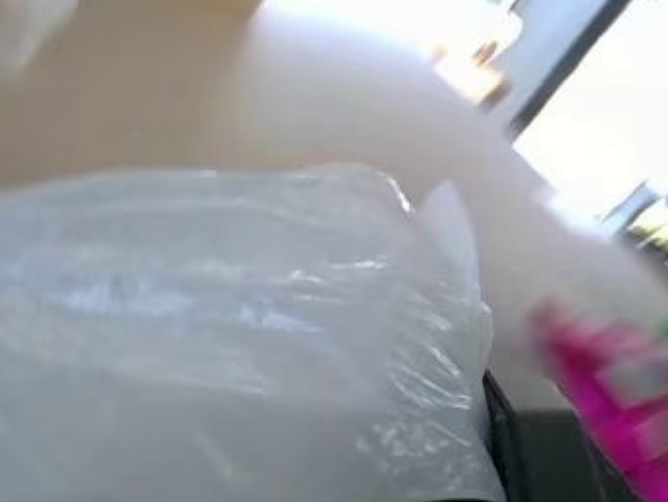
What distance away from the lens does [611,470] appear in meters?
0.068

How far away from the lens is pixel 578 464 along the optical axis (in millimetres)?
68

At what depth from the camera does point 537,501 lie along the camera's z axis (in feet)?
0.209

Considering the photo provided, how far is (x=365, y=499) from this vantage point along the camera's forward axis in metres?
0.068

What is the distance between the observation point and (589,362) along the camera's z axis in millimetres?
317

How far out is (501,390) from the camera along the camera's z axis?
78 mm

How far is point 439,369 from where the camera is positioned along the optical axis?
3.13 inches
